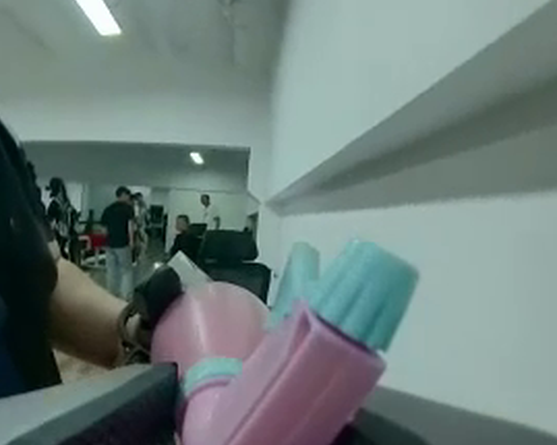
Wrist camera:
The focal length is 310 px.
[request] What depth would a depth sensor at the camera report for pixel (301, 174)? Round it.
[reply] 145 cm
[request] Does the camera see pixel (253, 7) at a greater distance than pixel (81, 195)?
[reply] no
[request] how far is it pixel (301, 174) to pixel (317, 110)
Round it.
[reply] 34 cm
